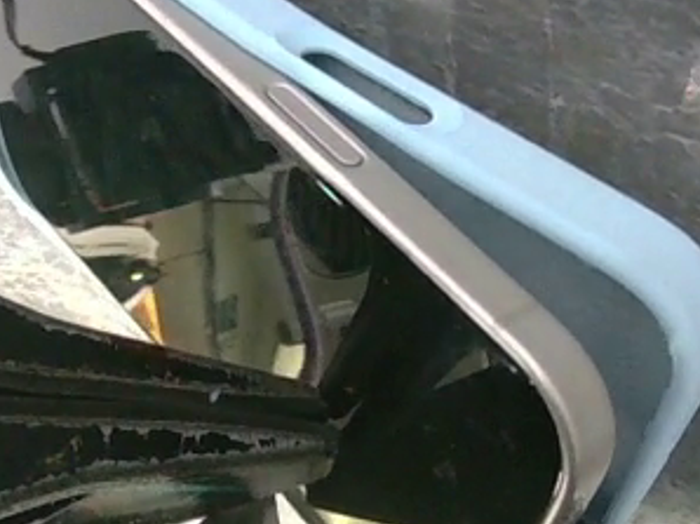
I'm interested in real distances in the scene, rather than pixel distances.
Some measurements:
Quick check: how far is the point at (x=668, y=381) from the point at (x=536, y=325)?

Straight line: 0.7 inches.

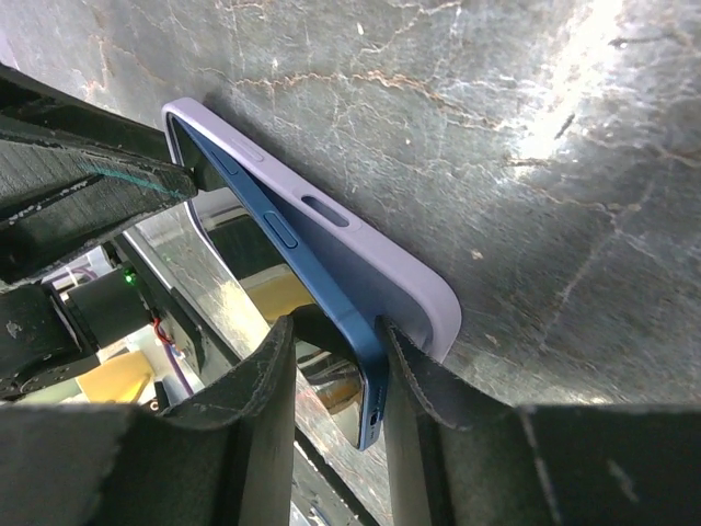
Quick check: how far is the point at (x=319, y=119) from the point at (x=556, y=135)?

Straight line: 2.8 inches.

